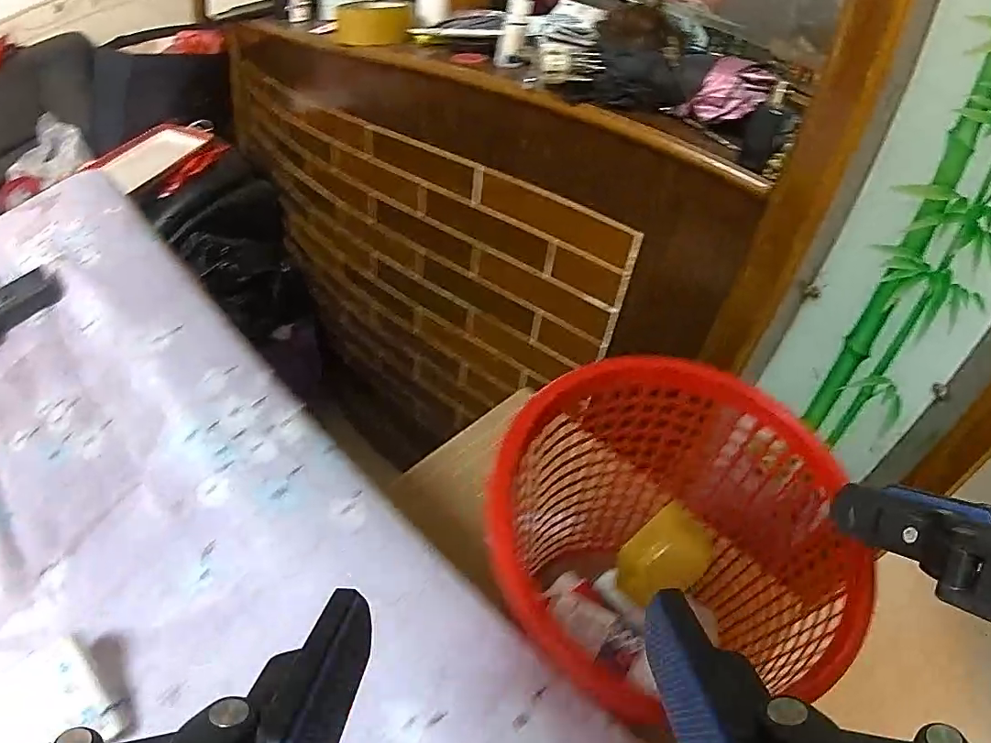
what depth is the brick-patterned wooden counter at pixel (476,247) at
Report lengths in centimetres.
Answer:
67.3 centimetres
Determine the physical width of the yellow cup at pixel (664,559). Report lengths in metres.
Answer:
0.070 metres
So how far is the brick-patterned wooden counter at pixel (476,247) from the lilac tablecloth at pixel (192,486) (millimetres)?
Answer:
505 millimetres
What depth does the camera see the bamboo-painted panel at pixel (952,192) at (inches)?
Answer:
14.8 inches
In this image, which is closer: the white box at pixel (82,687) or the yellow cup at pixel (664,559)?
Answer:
The white box
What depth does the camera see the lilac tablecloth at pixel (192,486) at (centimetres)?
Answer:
27.0 centimetres
